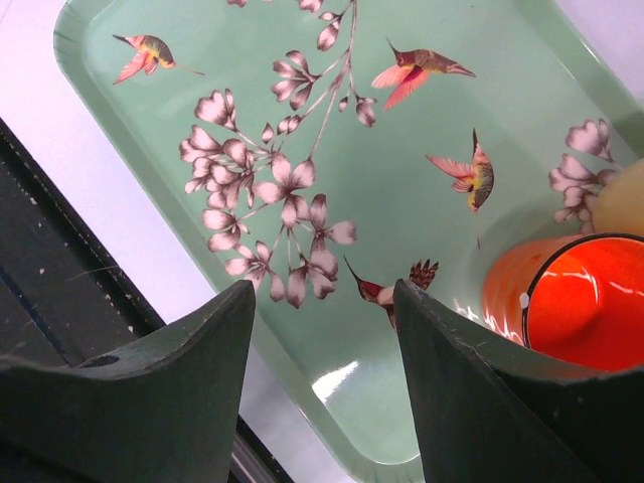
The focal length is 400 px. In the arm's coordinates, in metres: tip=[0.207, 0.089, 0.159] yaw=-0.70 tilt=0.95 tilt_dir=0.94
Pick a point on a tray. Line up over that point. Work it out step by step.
Tray: pixel (211, 123)
Spot straight below the gripper: (342, 277)
Offset right in the picture ≈ -0.099 m
Offset up in the picture ≈ 0.118 m
Picture right, in the arm's axes = (cos(yaw), sin(yaw)) = (cos(-0.70), sin(-0.70)) = (0.765, -0.644)
Picture up, in the arm's axes = (-sin(yaw), cos(yaw)) = (0.644, 0.765)
Move = offset right × picture right + offset up × picture up = -0.099 × (0.765, -0.644) + 0.118 × (0.644, 0.765) = (0.000, 0.154) m
New position = tip + move = (0.207, 0.089) + (0.000, 0.154) = (0.207, 0.243) m
Length of the move = √(0.000² + 0.154²) = 0.154 m
Lined up to begin with (within 0.02 m)? 0.154 ≥ 0.02, so no
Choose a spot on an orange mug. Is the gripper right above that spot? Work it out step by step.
Orange mug: pixel (565, 296)
Spot straight below the gripper: (342, 277)
Offset right in the picture ≈ 0.154 m
Offset up in the picture ≈ -0.013 m
Picture right, in the arm's axes = (cos(yaw), sin(yaw)) = (cos(-0.70), sin(-0.70)) = (0.765, -0.644)
Picture up, in the arm's axes = (-sin(yaw), cos(yaw)) = (0.644, 0.765)
Move = offset right × picture right + offset up × picture up = 0.154 × (0.765, -0.644) + (-0.013) × (0.644, 0.765) = (0.109, -0.109) m
New position = tip + move = (0.207, 0.089) + (0.109, -0.109) = (0.316, -0.020) m
Length of the move = √(0.109² + (-0.109)²) = 0.154 m
Lined up (within 0.02 m)? 0.154 ≥ 0.02, so no
